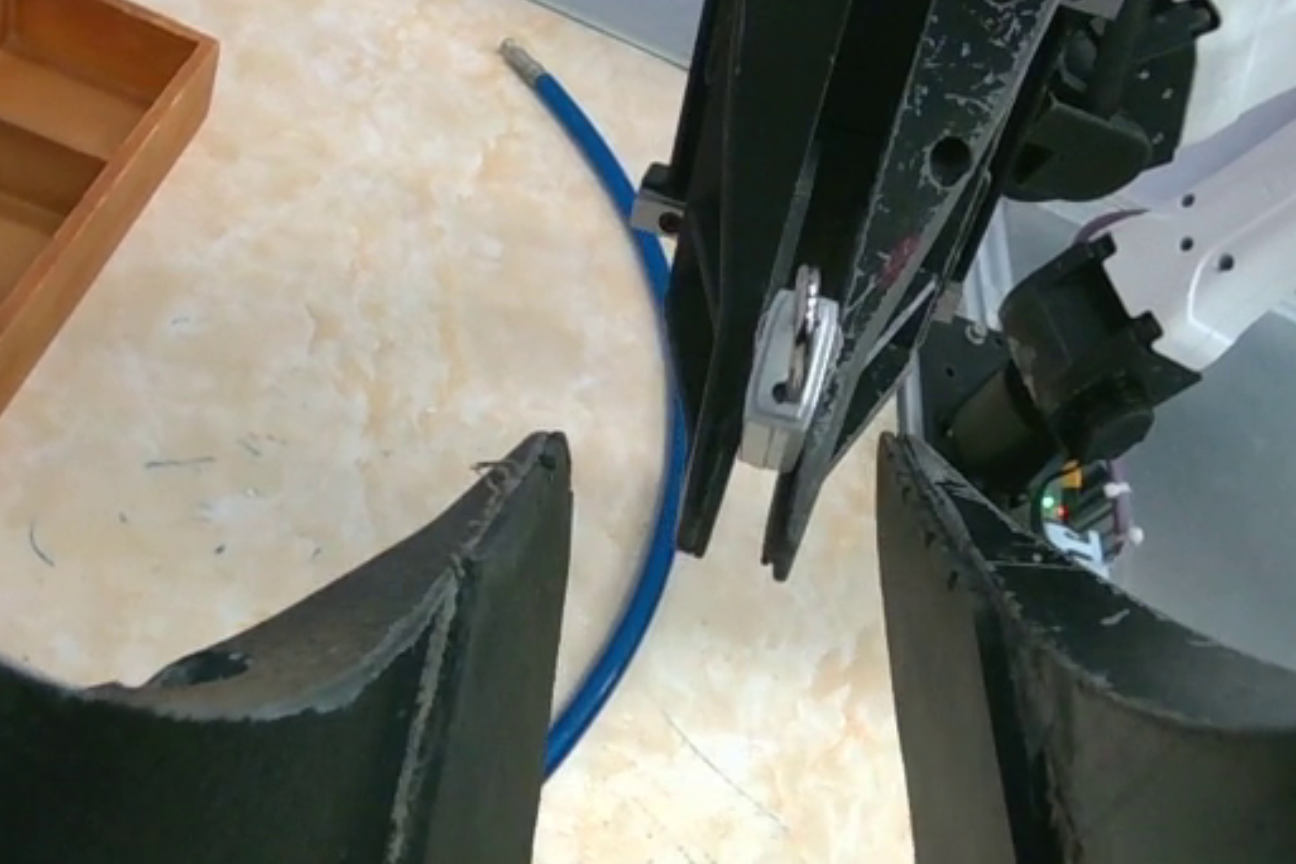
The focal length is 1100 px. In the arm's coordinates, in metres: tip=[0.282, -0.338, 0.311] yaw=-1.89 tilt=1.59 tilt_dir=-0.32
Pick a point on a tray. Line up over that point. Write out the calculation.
Tray: at (8, 130)
Going straight down, the gripper lands: below the picture
Offset right in the picture ≈ -0.202 m
Offset up in the picture ≈ 0.247 m
Picture right, in the arm's axes = (cos(yaw), sin(yaw)) = (cos(-1.89), sin(-1.89)) = (-0.314, -0.949)
Picture up, in the arm's axes = (-sin(yaw), cos(yaw)) = (0.949, -0.314)
Move = offset right × picture right + offset up × picture up = -0.202 × (-0.314, -0.949) + 0.247 × (0.949, -0.314) = (0.298, 0.114) m
Target = tip + move = (0.282, -0.338) + (0.298, 0.114) = (0.580, -0.224) m
Distance to move = √(0.298² + 0.114²) = 0.319 m
Lined up before the move (within 0.02 m)? 0.319 ≥ 0.02, so no
